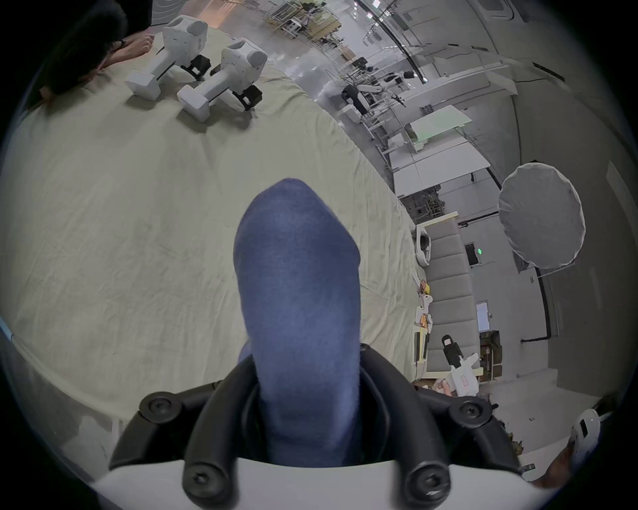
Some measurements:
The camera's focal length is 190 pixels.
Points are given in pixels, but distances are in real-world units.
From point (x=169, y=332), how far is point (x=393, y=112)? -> approximately 186.6 inches
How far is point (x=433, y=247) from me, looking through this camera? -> approximately 49.0 inches
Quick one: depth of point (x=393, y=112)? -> approximately 123.3 inches
